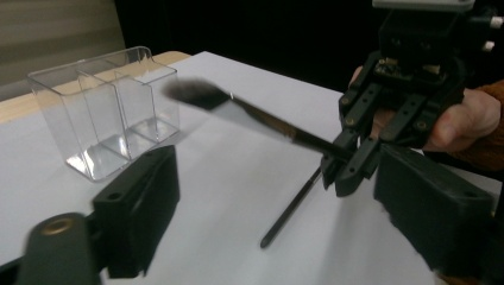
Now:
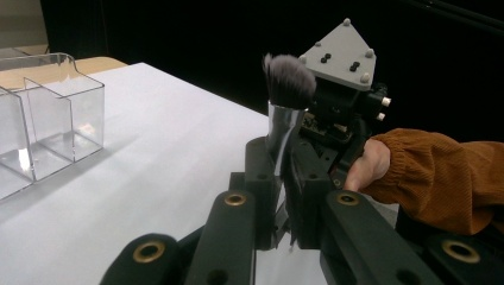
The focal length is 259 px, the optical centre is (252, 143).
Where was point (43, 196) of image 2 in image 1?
hidden
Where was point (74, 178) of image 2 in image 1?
hidden
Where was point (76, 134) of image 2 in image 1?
[158, 119]
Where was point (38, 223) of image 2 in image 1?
hidden
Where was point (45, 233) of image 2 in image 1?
hidden
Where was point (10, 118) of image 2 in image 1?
[108, 106]
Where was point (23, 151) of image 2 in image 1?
[120, 135]
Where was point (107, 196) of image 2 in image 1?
[188, 172]
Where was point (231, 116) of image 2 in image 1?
[294, 93]
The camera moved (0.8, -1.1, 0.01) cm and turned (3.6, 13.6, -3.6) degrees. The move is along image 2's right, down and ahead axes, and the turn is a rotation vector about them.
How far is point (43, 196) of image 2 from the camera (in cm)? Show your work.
Same point in image 1: hidden, so can't triangulate
Estimated depth ≈ 24.4 cm
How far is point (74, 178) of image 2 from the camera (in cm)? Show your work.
Same point in image 1: hidden, so can't triangulate
Estimated depth ≈ 27.2 cm
